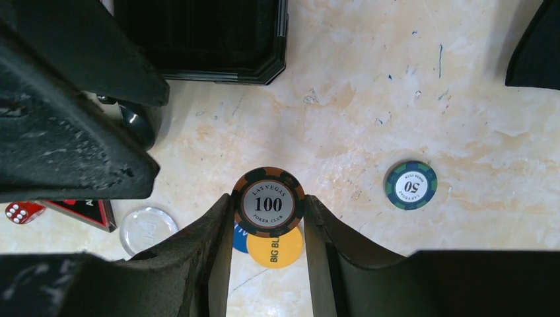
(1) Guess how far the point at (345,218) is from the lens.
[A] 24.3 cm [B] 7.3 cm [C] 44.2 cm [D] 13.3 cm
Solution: [A] 24.3 cm
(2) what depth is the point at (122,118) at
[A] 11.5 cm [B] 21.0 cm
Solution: [B] 21.0 cm
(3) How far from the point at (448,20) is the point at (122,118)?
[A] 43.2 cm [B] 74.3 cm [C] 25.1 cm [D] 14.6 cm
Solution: [C] 25.1 cm
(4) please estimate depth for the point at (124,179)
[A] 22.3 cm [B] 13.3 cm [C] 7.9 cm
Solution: [C] 7.9 cm
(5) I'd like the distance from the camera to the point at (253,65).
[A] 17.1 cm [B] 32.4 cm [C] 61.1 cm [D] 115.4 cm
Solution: [A] 17.1 cm
